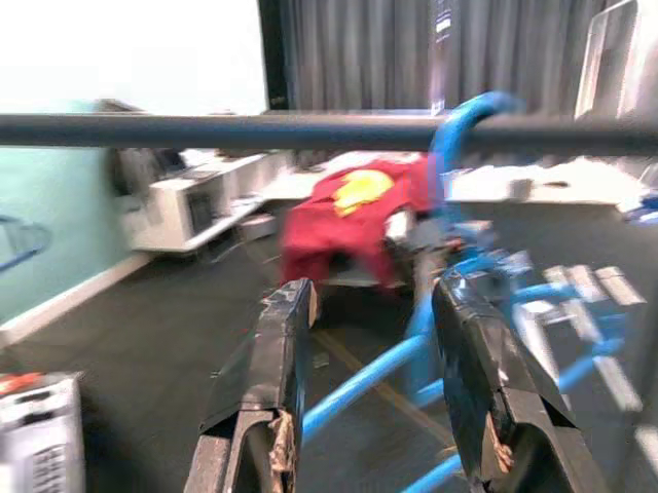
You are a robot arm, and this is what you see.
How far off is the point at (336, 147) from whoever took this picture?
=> Approximately 21.4 centimeters.
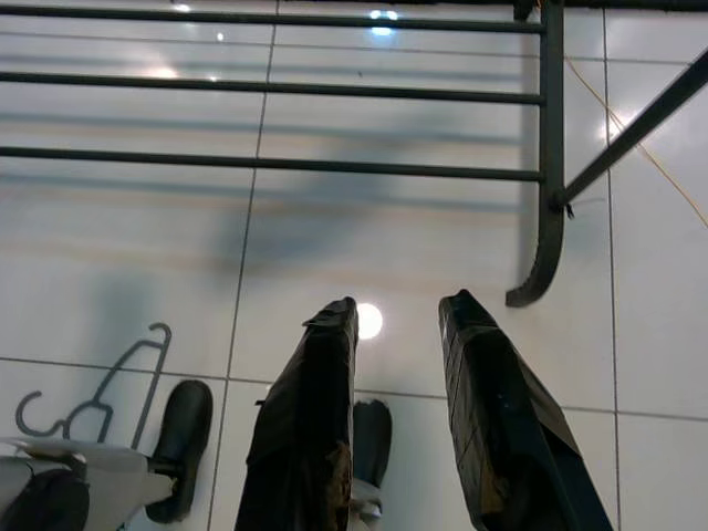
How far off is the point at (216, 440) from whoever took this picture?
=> Approximately 63.4 centimeters.
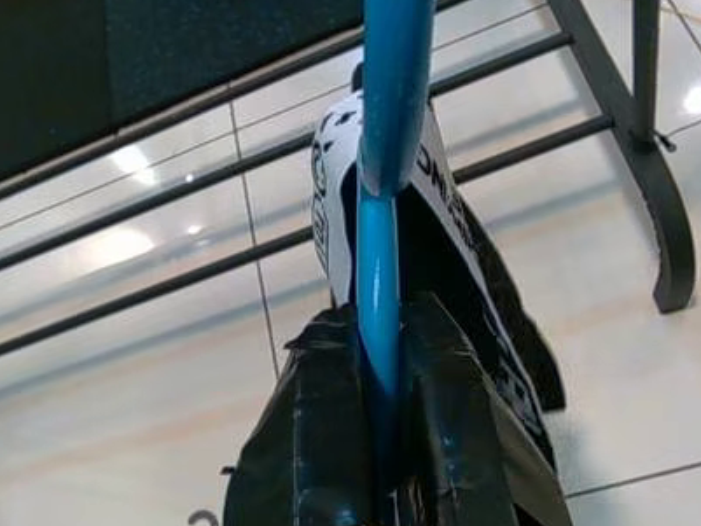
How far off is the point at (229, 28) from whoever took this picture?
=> Approximately 102.3 centimeters.
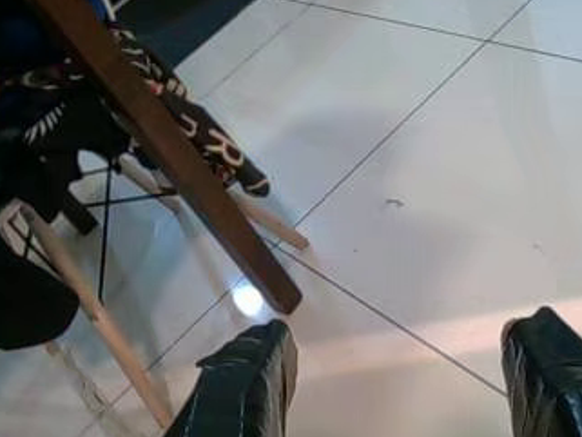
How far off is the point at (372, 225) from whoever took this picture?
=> Approximately 115.8 centimeters.
